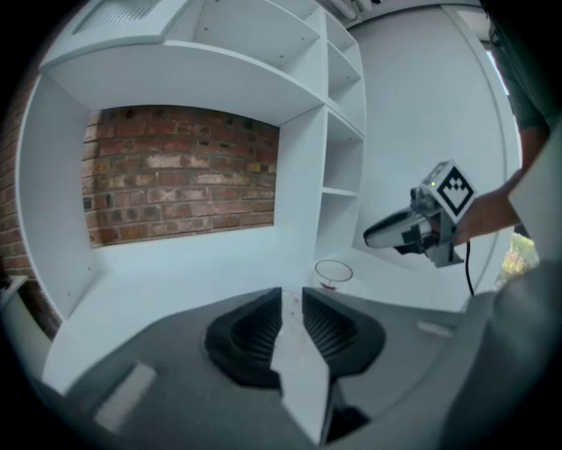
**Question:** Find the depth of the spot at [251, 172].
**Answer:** About 21.6in from the camera.

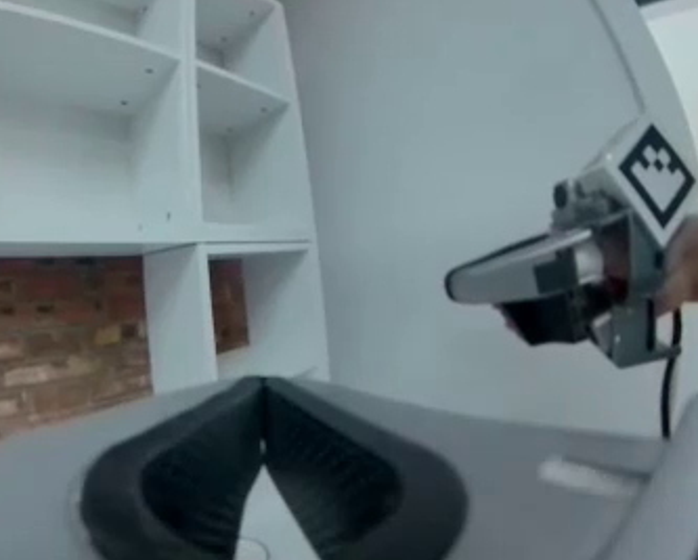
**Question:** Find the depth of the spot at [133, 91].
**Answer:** About 17.3in from the camera.

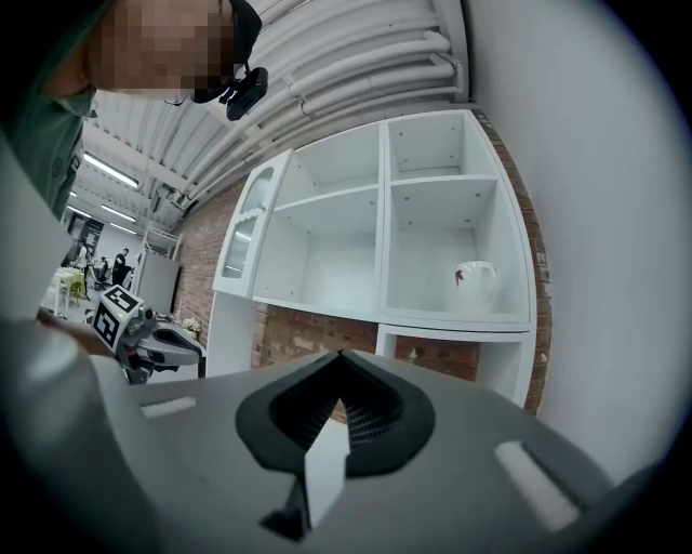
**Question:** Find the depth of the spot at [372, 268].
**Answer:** About 23.7in from the camera.

